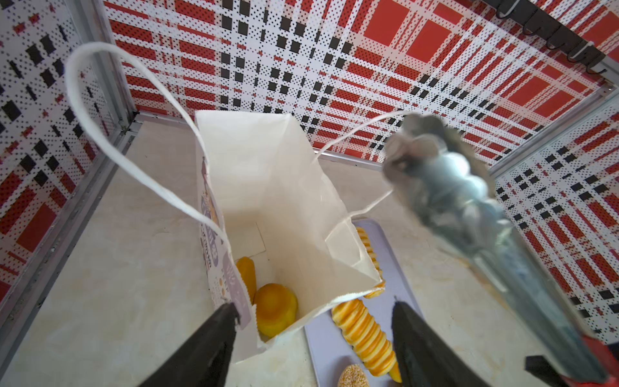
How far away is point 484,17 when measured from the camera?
0.458m

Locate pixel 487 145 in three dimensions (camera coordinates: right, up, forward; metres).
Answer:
(0.609, 0.150, 0.762)

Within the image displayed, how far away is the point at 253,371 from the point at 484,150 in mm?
924

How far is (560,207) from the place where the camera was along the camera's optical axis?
67.2 centimetres

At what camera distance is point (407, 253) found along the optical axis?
1.886ft

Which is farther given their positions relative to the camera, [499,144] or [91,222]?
[499,144]

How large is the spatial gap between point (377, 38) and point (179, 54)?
431mm

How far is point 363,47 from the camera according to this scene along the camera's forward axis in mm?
491

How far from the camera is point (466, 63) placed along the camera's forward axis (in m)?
0.537

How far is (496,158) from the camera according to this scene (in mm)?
813

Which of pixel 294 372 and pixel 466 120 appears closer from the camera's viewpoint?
pixel 294 372

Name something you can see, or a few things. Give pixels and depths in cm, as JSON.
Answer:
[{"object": "rounded bun", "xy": [275, 309], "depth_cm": 33.9}, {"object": "paper bag", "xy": [268, 187], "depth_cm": 37.3}]

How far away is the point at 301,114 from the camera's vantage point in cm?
62.4

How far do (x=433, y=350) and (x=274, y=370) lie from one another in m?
0.373

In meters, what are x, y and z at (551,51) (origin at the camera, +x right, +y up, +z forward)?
(0.571, 0.314, 0.521)

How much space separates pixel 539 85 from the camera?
0.590 metres

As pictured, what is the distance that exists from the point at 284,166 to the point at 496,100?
2.239 ft

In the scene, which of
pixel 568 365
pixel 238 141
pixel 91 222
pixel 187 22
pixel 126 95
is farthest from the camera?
pixel 126 95
